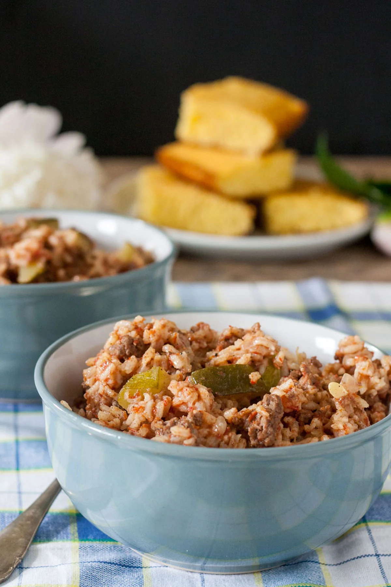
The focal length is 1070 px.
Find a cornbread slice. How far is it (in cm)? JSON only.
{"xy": [230, 169], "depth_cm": 78.4}
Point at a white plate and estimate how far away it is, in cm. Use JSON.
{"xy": [251, 241], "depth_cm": 75.8}
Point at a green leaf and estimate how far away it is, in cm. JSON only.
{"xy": [335, 168], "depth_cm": 82.6}
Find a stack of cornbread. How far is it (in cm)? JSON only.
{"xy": [237, 167], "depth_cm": 78.6}
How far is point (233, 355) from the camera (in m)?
0.488
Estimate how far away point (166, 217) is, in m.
0.800
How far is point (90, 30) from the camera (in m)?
1.093
